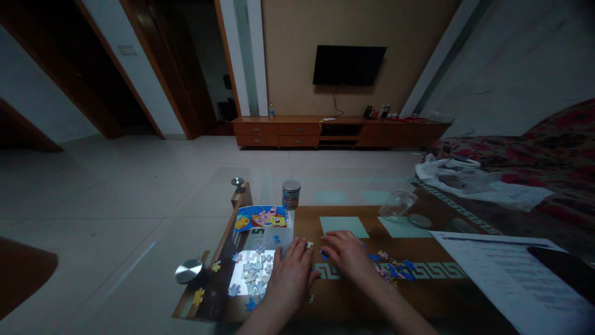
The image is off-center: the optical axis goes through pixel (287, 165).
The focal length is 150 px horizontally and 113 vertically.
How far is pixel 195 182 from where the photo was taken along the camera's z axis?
1.556 meters

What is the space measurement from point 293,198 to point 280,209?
0.075 meters

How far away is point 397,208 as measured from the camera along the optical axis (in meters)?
0.431

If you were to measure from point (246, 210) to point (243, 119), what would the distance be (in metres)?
1.749

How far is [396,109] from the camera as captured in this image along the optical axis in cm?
184.5

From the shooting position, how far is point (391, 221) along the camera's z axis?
43.2cm

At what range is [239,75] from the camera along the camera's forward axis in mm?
1526

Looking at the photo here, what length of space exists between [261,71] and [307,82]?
0.508 metres

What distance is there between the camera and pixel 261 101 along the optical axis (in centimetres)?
168.5

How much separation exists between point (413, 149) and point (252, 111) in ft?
7.218

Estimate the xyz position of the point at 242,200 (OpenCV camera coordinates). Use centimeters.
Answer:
(-19.1, 19.4, 61.1)

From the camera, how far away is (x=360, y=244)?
0.303m

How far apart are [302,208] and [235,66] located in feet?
6.170

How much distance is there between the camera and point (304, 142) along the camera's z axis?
5.641 feet

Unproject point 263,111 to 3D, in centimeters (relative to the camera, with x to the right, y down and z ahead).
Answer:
(-29.9, -86.9, 176.6)

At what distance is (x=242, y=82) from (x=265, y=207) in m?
1.781

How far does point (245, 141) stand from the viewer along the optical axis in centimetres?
169.6

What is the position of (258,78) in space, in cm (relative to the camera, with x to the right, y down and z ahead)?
(-31.1, -121.7, 154.0)
